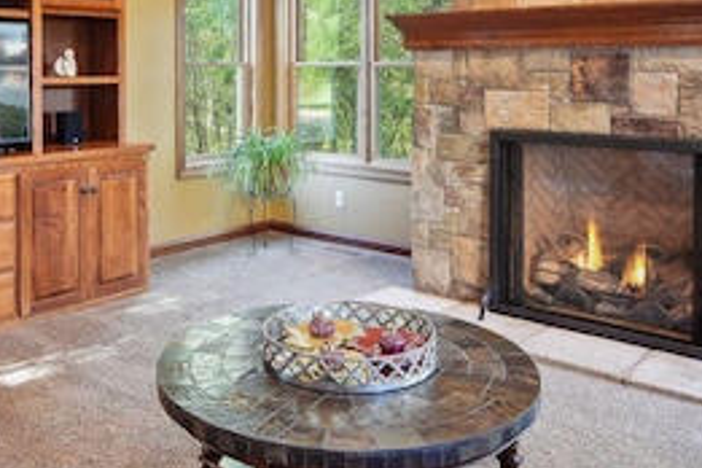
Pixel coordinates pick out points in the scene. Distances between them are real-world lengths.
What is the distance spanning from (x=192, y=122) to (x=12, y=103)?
171 cm

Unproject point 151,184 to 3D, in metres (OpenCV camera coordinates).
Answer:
(-1.36, -0.35, 5.22)

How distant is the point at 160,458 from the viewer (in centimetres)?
266

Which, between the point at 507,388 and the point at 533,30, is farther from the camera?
the point at 533,30

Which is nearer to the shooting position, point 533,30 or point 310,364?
point 310,364

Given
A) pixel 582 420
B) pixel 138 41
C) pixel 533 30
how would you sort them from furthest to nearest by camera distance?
1. pixel 138 41
2. pixel 533 30
3. pixel 582 420

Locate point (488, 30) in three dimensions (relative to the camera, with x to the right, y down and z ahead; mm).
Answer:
(694, -1049, 3927)

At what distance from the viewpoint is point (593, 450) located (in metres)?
2.85

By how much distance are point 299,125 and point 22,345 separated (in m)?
2.85

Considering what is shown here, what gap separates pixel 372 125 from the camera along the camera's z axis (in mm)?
5493

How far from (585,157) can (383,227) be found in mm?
1894

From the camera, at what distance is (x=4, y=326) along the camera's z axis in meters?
3.83

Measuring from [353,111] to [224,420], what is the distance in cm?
396

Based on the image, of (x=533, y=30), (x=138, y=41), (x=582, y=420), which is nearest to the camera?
(x=582, y=420)

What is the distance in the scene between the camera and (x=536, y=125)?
392cm

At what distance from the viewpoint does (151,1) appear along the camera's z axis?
4.98 m

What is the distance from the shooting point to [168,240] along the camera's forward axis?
212 inches

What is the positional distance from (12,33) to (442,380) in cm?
298

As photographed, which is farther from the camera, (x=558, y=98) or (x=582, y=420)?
(x=558, y=98)

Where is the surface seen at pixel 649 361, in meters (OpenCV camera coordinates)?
(1.26, 0.51, 3.58)

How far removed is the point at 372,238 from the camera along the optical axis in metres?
5.57

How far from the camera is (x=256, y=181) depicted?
5.34 m

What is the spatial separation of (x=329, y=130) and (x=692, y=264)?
9.24 ft
